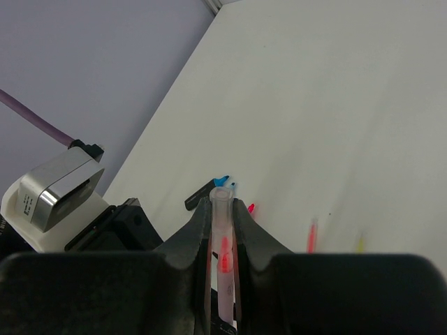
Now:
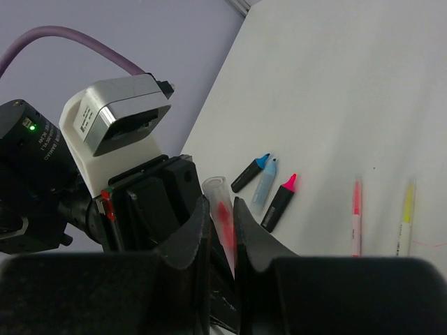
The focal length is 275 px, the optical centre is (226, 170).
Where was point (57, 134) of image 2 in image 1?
moved
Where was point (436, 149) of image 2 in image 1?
[386, 206]
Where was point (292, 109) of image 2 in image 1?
[256, 133]
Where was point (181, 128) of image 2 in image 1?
[134, 125]
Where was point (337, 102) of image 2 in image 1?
[301, 137]
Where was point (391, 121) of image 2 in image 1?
[349, 169]
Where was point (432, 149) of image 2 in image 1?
[383, 206]
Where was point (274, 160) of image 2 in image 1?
[233, 184]
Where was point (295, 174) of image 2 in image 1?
[253, 205]
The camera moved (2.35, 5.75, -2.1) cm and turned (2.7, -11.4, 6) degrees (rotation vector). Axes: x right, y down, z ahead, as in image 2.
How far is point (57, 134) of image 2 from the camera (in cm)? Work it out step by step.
Match in image 1: it moved, so can't triangulate
Depth ~ 19.9 cm
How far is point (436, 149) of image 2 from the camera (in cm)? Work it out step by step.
Match in image 1: (386, 206)
Lens distortion: small
With the camera's turn undone = (386, 206) rotated by (-2.7, 11.4, -6) degrees = (476, 203)
Shift in y = 203 - 149 = 54 px
Pixels from centre = 203 - 170 = 33 px
Depth = (focal length * move down - pixels from centre * move ahead) / shift = (275 * 5.75 - 33 * (-2.1)) / 54 = (1581.25 - (-69.3)) / 54 = 1650.55 / 54 = 30.6 cm
